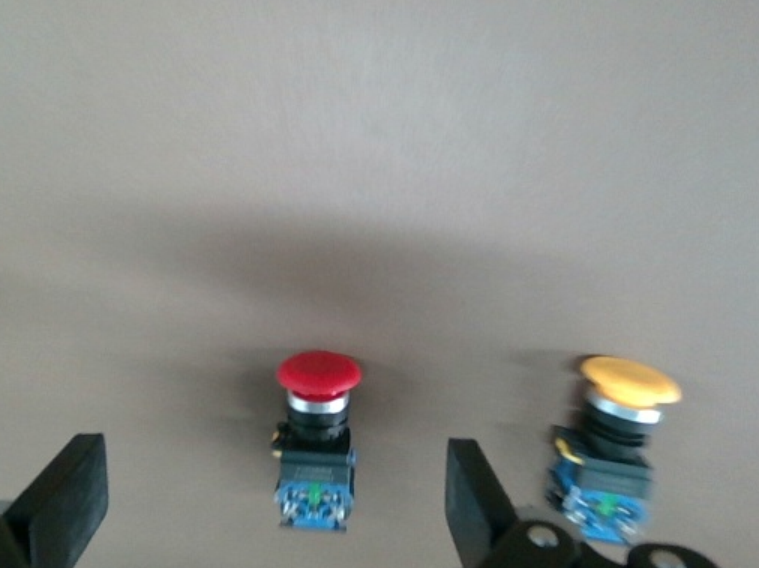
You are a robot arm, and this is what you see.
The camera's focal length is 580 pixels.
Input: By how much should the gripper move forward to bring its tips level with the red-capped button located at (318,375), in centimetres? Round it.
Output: The red-capped button located at (318,375): 10 centimetres.
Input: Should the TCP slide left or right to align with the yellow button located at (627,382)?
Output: Right, I think.
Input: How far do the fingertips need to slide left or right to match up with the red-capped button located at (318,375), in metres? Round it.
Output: About 0.01 metres right.
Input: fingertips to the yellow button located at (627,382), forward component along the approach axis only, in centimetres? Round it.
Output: That'd be 9 centimetres.
